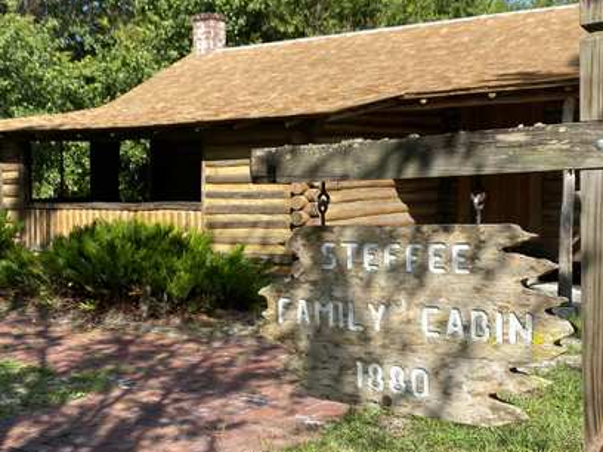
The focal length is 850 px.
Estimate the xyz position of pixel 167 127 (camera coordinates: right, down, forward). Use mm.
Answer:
(-2145, -1573, 13479)

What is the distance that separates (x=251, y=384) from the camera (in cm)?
711

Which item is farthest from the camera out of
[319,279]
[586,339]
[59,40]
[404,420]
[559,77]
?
[59,40]

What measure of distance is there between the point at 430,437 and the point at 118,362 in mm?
3520

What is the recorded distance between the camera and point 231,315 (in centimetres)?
1037

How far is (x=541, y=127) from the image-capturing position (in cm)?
222

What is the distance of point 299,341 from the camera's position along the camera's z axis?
2.82 meters

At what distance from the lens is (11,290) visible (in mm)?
11088

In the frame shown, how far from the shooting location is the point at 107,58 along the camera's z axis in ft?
78.2

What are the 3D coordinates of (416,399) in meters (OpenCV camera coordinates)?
(0.35, 0.53, 2.61)

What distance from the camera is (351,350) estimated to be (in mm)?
2717

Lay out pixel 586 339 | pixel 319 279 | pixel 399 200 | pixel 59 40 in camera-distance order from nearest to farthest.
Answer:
pixel 586 339, pixel 319 279, pixel 399 200, pixel 59 40

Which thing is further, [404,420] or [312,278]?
[404,420]

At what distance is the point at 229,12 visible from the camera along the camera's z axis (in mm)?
23795

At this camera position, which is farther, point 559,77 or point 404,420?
point 559,77

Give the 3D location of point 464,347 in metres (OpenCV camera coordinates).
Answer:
(0.47, 0.35, 2.48)

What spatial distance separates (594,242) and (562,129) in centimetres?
29

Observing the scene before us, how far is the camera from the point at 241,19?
79.0 ft

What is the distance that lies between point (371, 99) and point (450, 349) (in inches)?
387

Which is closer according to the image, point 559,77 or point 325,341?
point 325,341

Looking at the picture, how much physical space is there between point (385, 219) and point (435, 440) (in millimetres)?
9056

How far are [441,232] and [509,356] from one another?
39cm

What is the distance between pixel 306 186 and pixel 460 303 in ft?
31.9
